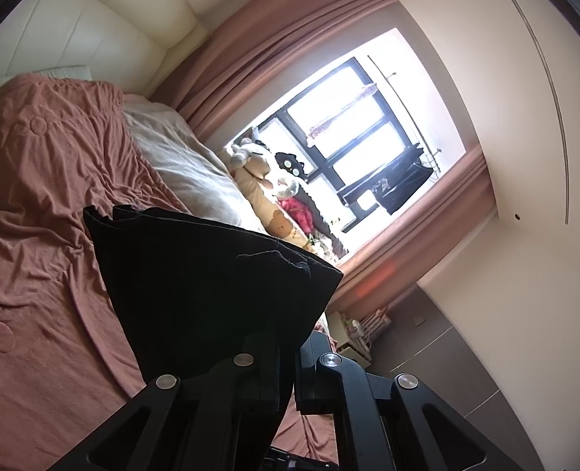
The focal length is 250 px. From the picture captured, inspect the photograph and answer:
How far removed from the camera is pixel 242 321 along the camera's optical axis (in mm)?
103

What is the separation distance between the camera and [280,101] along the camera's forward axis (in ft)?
4.693

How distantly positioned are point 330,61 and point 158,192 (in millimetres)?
1321

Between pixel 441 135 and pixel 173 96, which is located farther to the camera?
pixel 441 135

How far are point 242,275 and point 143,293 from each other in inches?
2.14

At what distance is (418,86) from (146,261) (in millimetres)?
2276

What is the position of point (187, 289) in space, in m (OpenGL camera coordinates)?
(-0.046, -0.024, -0.104)

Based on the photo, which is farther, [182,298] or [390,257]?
[390,257]

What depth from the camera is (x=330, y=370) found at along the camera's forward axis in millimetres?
73

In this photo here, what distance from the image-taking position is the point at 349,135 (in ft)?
7.580

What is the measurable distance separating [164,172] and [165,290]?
886 mm

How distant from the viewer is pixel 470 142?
156.4 cm

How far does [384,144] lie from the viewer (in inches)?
92.39

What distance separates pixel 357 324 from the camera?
170.0 centimetres

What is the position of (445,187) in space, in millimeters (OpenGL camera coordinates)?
(1171, 372, -1607)

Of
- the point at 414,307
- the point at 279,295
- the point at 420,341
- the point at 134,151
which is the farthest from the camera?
the point at 414,307

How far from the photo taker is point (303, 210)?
74.14 inches

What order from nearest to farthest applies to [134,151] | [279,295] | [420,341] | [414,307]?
[279,295], [134,151], [420,341], [414,307]

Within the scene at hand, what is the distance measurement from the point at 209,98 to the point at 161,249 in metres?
1.472

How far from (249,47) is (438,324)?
2.355 m

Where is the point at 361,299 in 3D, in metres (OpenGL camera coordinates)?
(0.577, -0.511, -1.920)

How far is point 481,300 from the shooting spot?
150.9 cm

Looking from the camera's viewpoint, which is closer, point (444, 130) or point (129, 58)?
point (129, 58)
